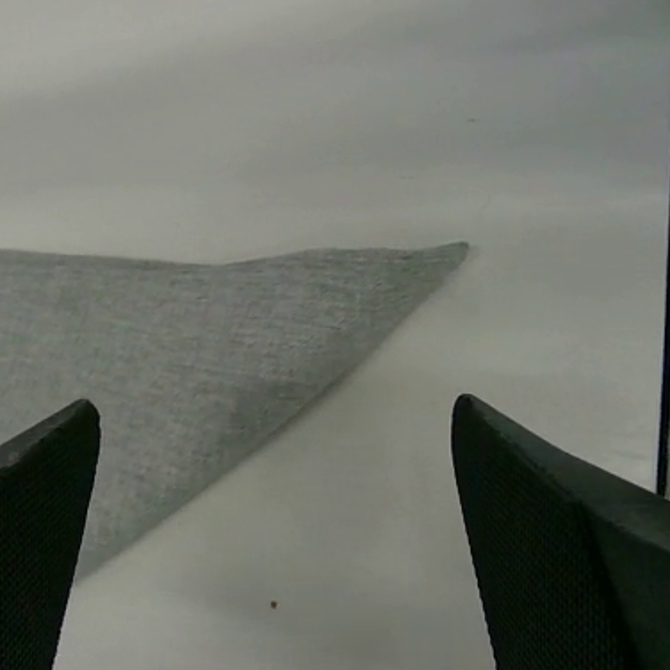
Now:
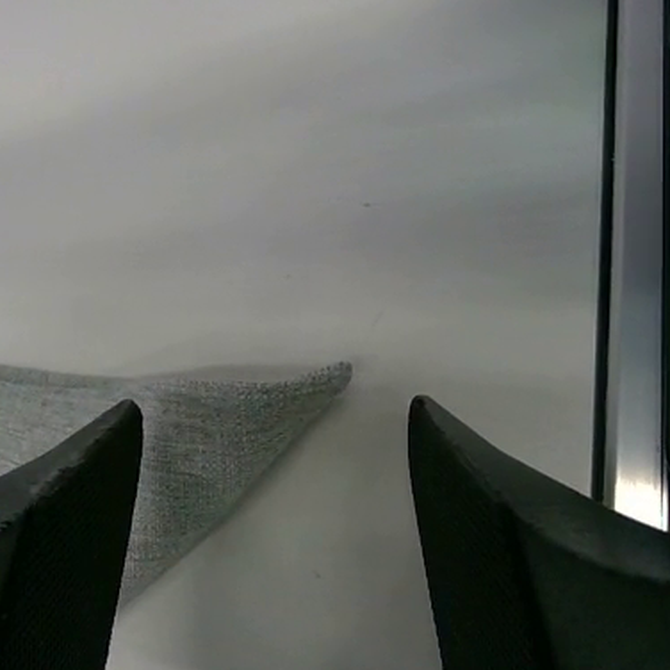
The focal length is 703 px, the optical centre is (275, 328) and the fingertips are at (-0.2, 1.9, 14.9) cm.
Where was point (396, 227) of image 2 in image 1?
[499, 137]
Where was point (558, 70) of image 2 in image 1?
[638, 14]
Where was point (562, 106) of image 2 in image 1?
[644, 39]
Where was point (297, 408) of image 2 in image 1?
[411, 284]
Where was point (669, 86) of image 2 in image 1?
out of view
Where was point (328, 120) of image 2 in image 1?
[436, 53]
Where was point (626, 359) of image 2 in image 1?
out of view
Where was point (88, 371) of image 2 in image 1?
[210, 260]
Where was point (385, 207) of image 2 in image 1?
[488, 121]
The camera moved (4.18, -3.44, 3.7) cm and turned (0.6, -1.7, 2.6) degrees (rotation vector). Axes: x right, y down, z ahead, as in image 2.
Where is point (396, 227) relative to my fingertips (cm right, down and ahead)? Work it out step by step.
Same point in image 1: (499, 137)
Lens distortion: small
Without the rotation = (499, 137) rotated by (-0.6, 1.7, -2.6) degrees = (513, 133)
Disparity in x = 513 − 396 = 117 px
Pixels from centre = 513 − 275 = 238 px
Depth = (focal length × move right − pixels from centre × move ahead) ÷ disparity = (703 × 4.18 − 238 × 3.7) ÷ 117 = (2938.54 − 880.6) ÷ 117 = 2057.94 ÷ 117 = 17.6 cm
Right of the camera = (x − centre x) × depth ÷ focal length = (396 − 275) × 17.6 ÷ 703 = 3.0 cm
Down from the camera = (y − centre y) × depth ÷ focal length = (227 − 328) × 17.6 ÷ 703 = -2.5 cm
From the fingertips = (right, down, depth) − fingertips = (3.0, -2.5, 17.6) − (-0.2, 1.9, 14.9) = (3.2, -4.4, 2.7) cm
Would closing now pinch that exact spot? no
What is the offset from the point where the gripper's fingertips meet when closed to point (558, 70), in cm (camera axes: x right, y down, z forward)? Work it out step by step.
Same point in image 1: (638, 14)
Lens distortion: small
Without the rotation = (638, 14) rotated by (-0.6, 1.7, -2.6) degrees = (648, 1)
Disparity in x = 648 − 558 = 90 px
Pixels from centre = 648 − 275 = 373 px
Depth = (focal length × move right − pixels from centre × move ahead) ÷ disparity = (703 × 4.18 − 373 × 3.7) ÷ 90 = (2938.54 − 1380.1) ÷ 90 = 1558.44 ÷ 90 = 17.3 cm
Right of the camera = (x − centre x) × depth ÷ focal length = (558 − 275) × 17.3 ÷ 703 = 7.0 cm
Down from the camera = (y − centre y) × depth ÷ focal length = (70 − 328) × 17.3 ÷ 703 = -6.3 cm
From the fingertips = (right, down, depth) − fingertips = (7.0, -6.3, 17.3) − (-0.2, 1.9, 14.9) = (7.2, -8.2, 2.4) cm
Would closing now pinch that exact spot? no
